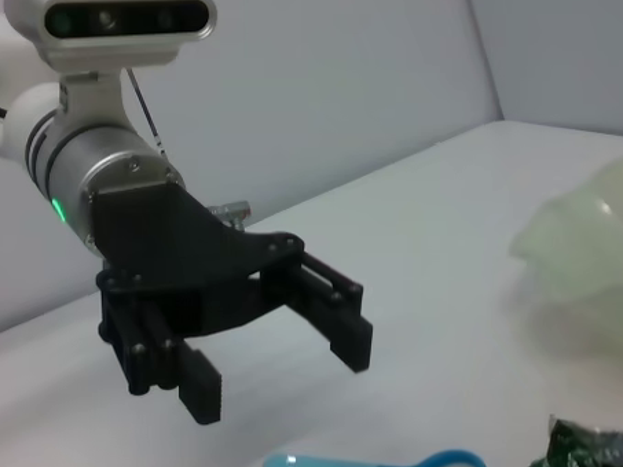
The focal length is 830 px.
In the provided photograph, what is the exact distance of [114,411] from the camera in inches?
21.71

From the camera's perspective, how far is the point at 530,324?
486 millimetres

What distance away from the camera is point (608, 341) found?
445 millimetres

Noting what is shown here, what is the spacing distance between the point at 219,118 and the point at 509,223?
1.088 ft

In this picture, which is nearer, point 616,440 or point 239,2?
point 616,440

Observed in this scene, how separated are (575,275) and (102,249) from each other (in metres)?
0.265

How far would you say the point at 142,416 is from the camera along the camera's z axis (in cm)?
53.3

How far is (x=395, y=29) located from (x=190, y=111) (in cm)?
23.0

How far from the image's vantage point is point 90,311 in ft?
2.466

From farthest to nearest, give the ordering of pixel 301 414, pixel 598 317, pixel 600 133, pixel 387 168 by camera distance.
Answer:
pixel 387 168
pixel 600 133
pixel 301 414
pixel 598 317

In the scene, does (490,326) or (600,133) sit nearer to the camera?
(490,326)

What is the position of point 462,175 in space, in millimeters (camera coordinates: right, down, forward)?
(142, -55, 780)

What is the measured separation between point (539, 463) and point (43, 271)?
566 millimetres

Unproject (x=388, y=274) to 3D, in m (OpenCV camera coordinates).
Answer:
(0.057, 0.030, 0.619)

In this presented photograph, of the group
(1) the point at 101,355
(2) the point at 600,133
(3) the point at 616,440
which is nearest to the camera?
(3) the point at 616,440

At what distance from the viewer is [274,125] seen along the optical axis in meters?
0.853

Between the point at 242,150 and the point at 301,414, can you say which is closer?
the point at 301,414

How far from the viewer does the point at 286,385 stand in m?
0.510

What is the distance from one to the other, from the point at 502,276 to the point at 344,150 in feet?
1.176

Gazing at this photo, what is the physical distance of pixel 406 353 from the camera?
49.9 cm

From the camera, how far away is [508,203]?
0.675m

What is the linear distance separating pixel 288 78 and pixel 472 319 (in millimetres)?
410

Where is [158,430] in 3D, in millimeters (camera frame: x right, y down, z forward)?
(-92, 119, 509)
